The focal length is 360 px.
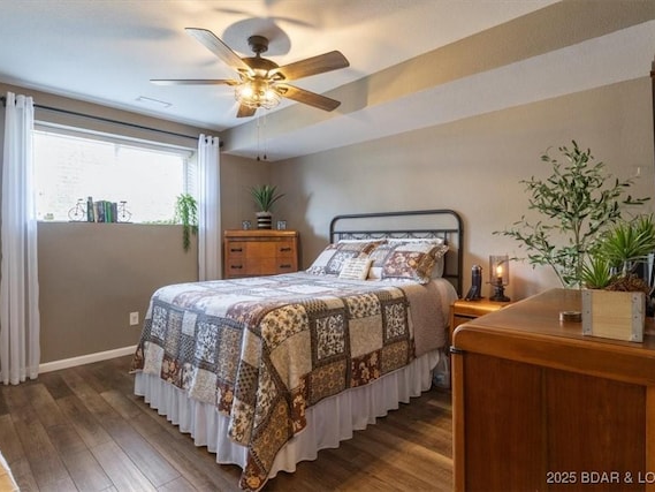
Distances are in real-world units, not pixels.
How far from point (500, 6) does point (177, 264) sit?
3.90 m

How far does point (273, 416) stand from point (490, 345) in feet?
4.04

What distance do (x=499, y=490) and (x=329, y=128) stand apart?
129 inches

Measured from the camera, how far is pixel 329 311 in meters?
2.11

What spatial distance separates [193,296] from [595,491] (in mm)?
2201

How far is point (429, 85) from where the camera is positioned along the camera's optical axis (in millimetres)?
2547

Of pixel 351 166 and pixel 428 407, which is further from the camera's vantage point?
pixel 351 166

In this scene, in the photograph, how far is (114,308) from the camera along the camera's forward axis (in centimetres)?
384

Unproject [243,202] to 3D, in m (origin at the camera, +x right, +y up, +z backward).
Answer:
(-1.13, 0.59, -4.91)

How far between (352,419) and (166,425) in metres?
1.22

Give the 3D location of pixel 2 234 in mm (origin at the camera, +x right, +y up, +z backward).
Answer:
(-2733, 97, -3145)

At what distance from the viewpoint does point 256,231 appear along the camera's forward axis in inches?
174

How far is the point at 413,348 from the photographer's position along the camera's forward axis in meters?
2.62

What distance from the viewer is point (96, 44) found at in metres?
2.58

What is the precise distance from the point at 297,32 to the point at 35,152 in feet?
9.29

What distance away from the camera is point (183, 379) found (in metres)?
2.24

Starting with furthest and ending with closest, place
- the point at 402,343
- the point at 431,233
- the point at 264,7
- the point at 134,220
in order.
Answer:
the point at 134,220 → the point at 431,233 → the point at 402,343 → the point at 264,7

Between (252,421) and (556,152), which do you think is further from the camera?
(556,152)

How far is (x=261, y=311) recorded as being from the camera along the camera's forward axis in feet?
6.13

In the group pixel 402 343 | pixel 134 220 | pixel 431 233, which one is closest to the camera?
pixel 402 343

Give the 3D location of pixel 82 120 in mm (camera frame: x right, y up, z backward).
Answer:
(-2401, 1233, -3625)

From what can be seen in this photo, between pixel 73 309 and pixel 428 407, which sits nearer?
pixel 428 407

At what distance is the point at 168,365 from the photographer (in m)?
2.40
